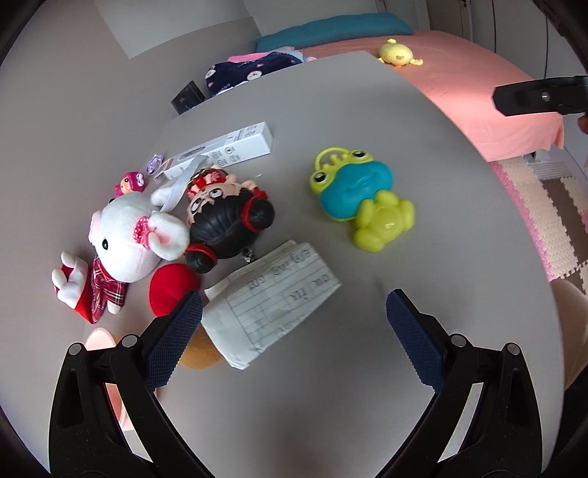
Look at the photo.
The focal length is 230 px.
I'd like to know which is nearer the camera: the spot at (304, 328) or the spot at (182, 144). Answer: The spot at (304, 328) is nearer the lens.
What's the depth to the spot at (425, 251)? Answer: 12.4 cm from the camera.
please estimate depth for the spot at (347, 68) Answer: Estimated at 30.4 cm.
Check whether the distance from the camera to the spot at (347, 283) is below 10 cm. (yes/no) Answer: no
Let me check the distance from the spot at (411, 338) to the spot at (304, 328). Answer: Close to 6.5 cm.
